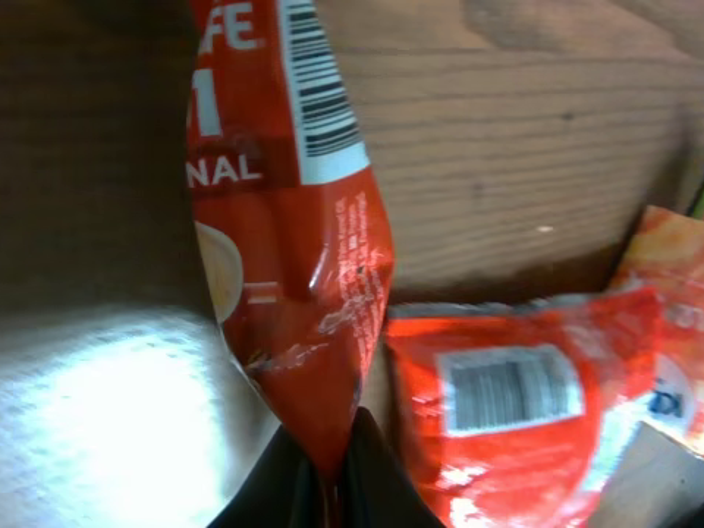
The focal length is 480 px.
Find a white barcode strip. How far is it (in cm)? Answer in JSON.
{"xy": [512, 387], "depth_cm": 12.8}
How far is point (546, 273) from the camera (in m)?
0.167
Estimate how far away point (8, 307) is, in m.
0.085
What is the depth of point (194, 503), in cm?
12.5
